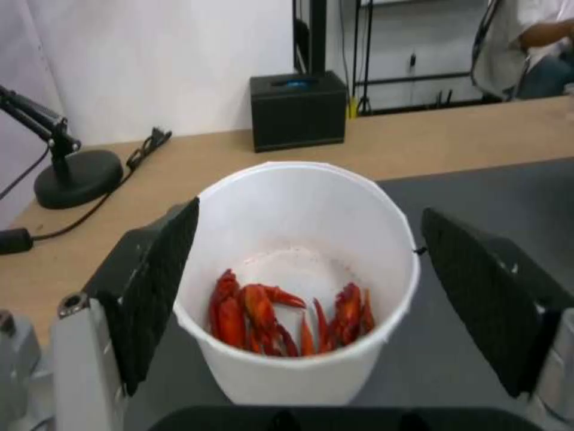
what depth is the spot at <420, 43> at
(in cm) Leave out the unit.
286.6
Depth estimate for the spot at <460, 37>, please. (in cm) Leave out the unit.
288.4
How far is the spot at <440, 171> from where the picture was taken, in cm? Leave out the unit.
55.9
